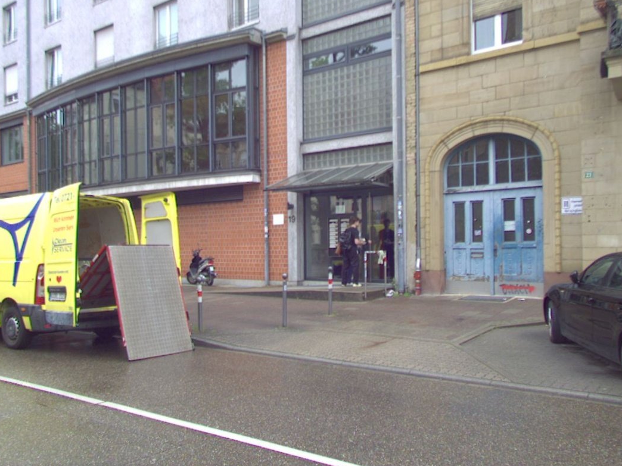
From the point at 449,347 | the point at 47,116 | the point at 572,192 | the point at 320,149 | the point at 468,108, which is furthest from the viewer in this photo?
the point at 47,116

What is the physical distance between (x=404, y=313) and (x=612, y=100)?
5690 millimetres

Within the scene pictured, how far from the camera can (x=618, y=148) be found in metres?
12.1

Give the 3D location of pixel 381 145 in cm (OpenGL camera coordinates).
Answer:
(182, 223, -1584)

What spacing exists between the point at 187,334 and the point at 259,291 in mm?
7262

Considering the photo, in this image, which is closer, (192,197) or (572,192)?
(572,192)

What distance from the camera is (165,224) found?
9.89 m

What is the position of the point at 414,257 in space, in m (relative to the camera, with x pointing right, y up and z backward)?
(2.54, -0.60, -14.93)

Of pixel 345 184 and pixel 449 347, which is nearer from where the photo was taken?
pixel 449 347

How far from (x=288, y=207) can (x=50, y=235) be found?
30.0 feet

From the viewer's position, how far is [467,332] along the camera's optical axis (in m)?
9.89

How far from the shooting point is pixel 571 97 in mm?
12983

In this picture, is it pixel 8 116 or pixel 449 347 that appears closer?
pixel 449 347

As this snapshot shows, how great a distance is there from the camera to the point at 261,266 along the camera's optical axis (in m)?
17.8

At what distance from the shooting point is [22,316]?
884 cm

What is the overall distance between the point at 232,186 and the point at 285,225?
7.95 ft

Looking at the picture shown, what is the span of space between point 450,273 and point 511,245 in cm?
157

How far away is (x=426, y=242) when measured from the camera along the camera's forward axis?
1474cm

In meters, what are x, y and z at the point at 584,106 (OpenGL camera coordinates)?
(5.44, 2.46, -12.45)

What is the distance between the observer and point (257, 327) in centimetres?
1080

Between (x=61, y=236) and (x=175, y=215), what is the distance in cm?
200

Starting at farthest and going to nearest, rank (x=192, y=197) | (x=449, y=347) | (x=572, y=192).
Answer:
(x=192, y=197) > (x=572, y=192) > (x=449, y=347)

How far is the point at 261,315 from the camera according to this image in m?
12.0
